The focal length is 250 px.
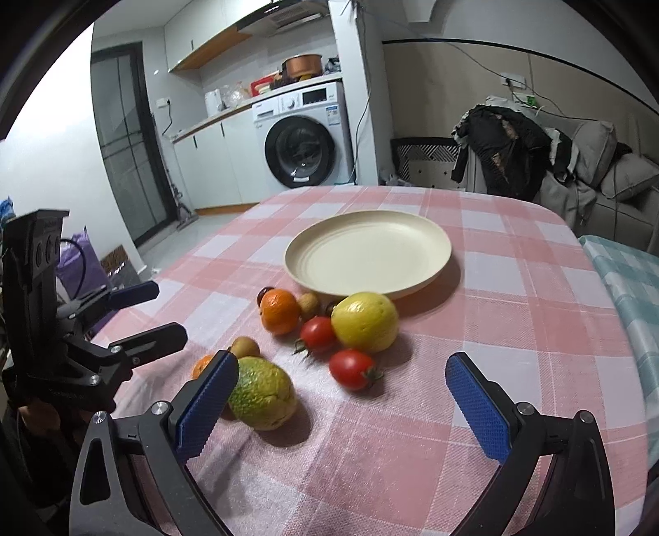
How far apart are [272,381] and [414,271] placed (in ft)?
0.680

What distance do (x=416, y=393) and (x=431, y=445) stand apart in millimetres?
45

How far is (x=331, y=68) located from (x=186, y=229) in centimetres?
207.7

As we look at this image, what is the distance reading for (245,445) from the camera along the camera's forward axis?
155 mm

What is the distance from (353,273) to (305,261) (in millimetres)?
68

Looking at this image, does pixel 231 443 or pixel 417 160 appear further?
pixel 417 160

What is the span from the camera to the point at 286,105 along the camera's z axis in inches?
53.45

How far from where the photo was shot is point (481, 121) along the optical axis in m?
0.920

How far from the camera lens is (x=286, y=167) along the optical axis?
1713 mm

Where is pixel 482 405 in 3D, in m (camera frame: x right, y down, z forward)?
(0.049, 0.042, 0.070)

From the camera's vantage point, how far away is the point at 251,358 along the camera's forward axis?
0.166 m

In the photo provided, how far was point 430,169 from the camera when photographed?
2.077m

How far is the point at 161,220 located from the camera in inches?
85.66

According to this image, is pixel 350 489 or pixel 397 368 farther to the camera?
pixel 397 368

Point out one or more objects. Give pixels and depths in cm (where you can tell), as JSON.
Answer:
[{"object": "teal cloth", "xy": [626, 280]}, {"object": "green citrus", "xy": [262, 393], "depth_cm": 14.6}, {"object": "yellow citrus", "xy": [365, 320], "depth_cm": 18.8}, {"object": "cream plate", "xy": [367, 254], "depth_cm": 33.3}]

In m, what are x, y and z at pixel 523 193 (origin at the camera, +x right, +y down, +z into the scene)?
(0.900, -0.449, 0.945)

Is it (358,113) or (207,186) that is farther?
(207,186)

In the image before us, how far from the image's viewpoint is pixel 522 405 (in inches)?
2.36
